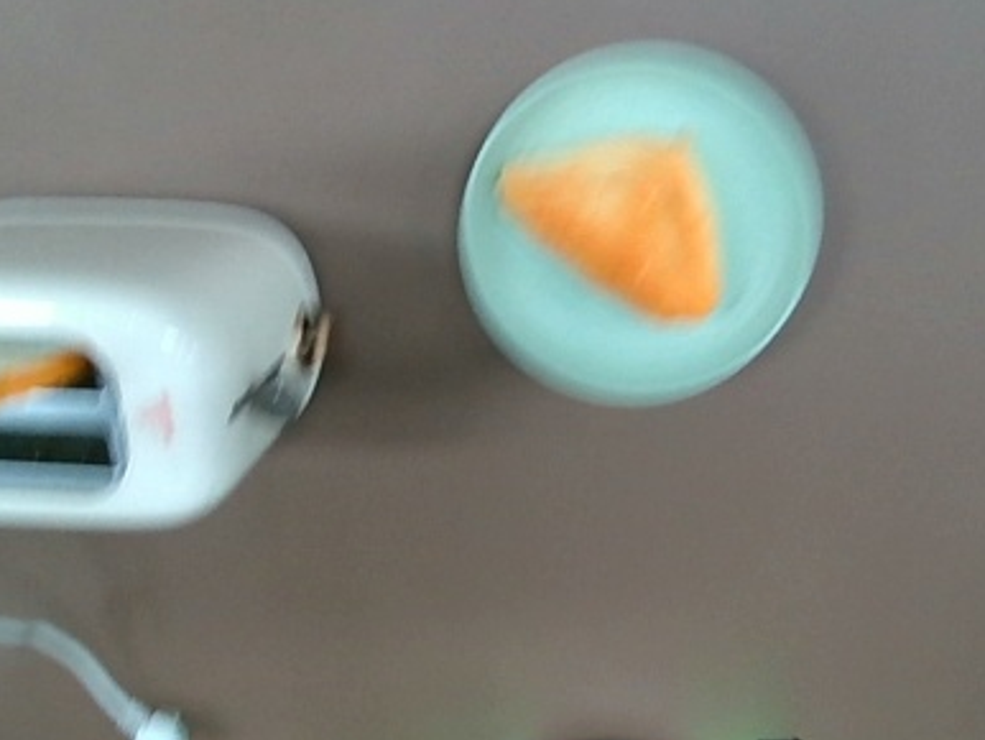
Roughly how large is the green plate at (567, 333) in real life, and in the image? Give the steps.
True size ≈ 20.9 cm
Edge pixels: (508, 355), (771, 91)
Size in pixels = sqrt((771 - 508)^2 + (355 - 91)^2) = 373 px
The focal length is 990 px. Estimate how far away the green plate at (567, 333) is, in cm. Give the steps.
Distance = focal length * true size / size in pixels = 990 * 20.9 / 373 = 55.5 cm
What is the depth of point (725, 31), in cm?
52.7
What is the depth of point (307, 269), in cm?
59.7
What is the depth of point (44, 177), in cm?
59.5
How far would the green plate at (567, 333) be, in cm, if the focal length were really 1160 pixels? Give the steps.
Distance = focal length * true size / size in pixels = 1160 * 20.9 / 373 = 65.0 cm
